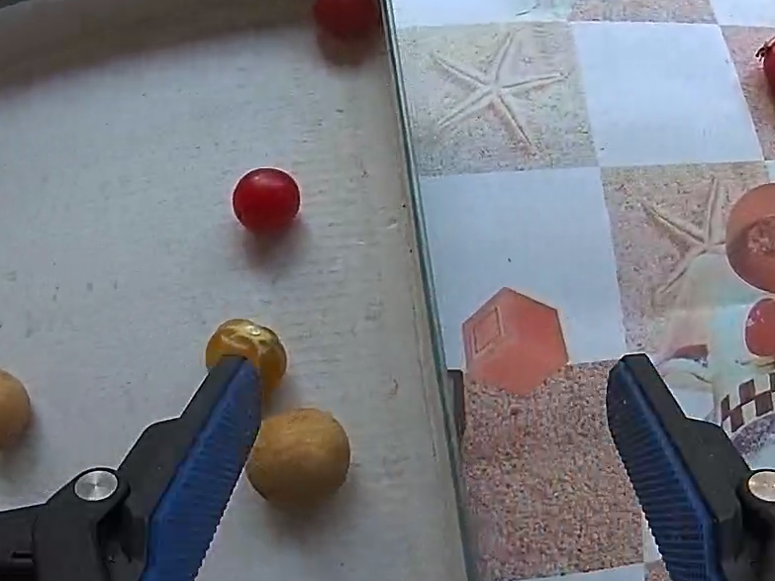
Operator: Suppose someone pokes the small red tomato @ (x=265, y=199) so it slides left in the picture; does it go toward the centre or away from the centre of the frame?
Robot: away from the centre
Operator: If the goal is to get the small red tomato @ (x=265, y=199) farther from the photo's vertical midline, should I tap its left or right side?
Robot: right
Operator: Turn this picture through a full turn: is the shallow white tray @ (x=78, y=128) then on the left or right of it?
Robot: left
